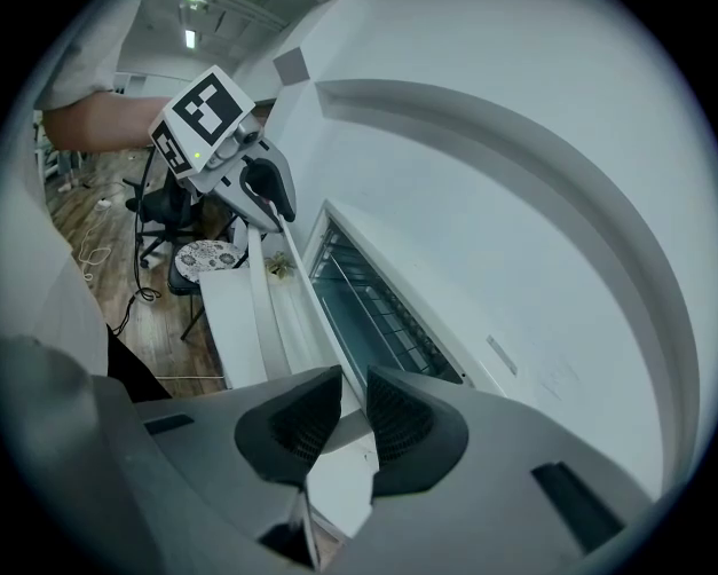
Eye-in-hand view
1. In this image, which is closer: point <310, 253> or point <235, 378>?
point <235, 378>
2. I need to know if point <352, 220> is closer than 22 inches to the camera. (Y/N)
Y
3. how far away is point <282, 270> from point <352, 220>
10.1 inches
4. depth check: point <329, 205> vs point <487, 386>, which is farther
point <329, 205>
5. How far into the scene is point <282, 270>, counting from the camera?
16.2 inches
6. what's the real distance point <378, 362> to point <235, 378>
10.3 inches
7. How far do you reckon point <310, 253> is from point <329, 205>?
4.2 inches
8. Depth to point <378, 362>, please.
12.8 inches
